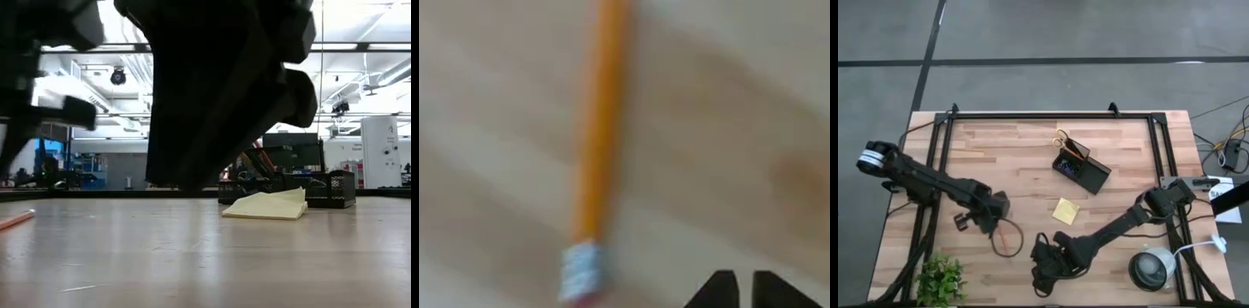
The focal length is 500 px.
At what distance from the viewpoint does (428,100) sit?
0.137 meters

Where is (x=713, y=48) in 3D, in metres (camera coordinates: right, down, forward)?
(0.023, -0.026, 0.125)

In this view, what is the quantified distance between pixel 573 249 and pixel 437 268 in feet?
0.124

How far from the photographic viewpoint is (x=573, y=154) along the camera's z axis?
13.3 centimetres

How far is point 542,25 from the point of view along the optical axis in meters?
0.131

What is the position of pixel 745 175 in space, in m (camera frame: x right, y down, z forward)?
(0.032, 0.006, 0.128)

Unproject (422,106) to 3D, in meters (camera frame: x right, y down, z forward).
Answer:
(-0.050, -0.012, 0.137)

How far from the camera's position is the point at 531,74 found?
132 mm

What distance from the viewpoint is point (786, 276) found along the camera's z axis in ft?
0.424

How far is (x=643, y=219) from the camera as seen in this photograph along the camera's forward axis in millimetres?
133

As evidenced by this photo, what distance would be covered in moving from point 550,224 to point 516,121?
2.8cm

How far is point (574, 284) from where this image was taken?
138 millimetres

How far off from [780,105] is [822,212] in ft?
0.101

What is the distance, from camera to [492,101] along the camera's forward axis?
0.442 feet

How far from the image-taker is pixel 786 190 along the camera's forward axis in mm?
127

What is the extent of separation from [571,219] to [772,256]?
5.5 centimetres

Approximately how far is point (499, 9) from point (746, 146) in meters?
0.070
